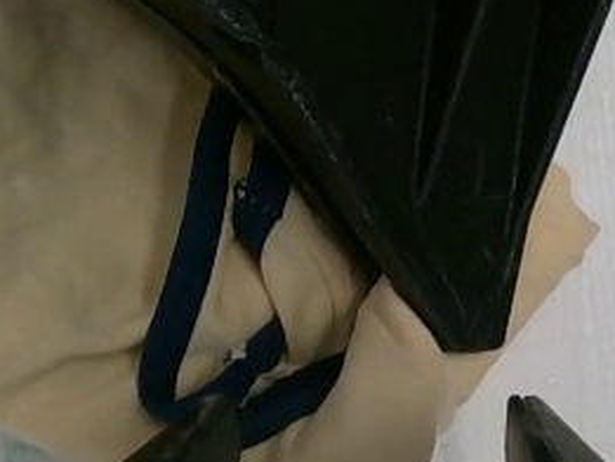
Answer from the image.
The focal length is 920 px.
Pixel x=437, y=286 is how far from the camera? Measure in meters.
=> 0.162 m
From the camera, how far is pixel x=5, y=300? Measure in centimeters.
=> 16.2 cm
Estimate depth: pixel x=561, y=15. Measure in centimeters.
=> 14.7 cm
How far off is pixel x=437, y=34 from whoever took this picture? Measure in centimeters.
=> 14.3 cm
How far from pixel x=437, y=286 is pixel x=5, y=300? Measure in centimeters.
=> 7.4 cm
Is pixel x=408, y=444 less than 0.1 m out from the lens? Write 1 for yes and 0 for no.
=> 0
